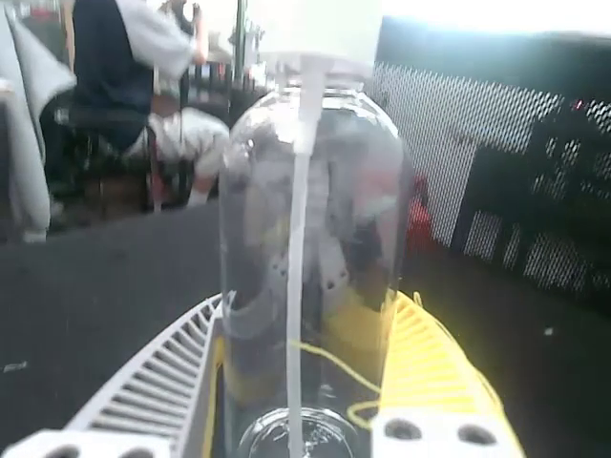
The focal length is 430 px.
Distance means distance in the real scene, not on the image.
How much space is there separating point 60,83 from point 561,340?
163.0 centimetres

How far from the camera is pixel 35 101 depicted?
144.1 centimetres

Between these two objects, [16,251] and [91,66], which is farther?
[91,66]

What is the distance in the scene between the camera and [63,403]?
0.221 metres

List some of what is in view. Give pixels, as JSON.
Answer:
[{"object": "held bottle", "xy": [315, 191]}]

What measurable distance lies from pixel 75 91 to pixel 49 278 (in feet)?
4.946

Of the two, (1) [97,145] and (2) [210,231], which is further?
(1) [97,145]

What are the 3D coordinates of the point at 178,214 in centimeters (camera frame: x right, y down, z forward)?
(-12.3, -1.0, 46.2)

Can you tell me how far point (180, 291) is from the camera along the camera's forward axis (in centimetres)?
32.7

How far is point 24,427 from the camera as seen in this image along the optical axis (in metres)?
0.204

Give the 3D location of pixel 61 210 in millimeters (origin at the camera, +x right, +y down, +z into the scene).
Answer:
(-972, -57, 1825)

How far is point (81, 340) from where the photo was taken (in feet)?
0.870

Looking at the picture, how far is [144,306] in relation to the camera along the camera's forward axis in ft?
0.999

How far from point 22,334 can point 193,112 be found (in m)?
1.864

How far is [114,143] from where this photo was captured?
172.3cm

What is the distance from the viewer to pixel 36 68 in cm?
141.8

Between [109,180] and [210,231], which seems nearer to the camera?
[210,231]

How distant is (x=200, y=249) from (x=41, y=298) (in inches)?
5.26
